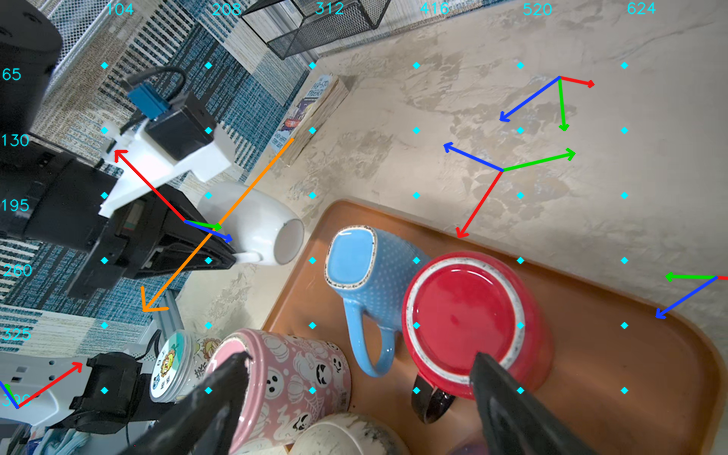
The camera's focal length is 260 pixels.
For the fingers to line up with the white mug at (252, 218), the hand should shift 110 mm left.
